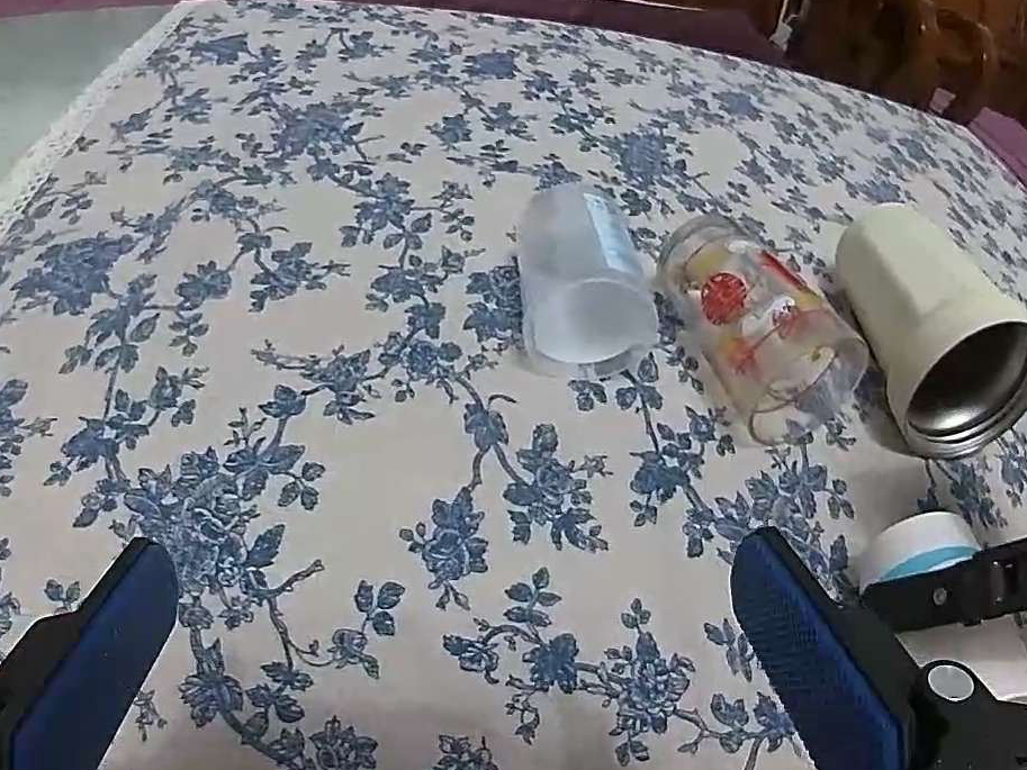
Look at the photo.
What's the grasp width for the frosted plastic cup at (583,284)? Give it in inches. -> 2.2
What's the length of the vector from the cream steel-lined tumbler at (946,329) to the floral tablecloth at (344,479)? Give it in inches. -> 10.6
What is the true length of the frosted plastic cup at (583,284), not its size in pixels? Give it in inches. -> 3.5
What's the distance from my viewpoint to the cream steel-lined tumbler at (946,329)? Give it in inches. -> 10.1
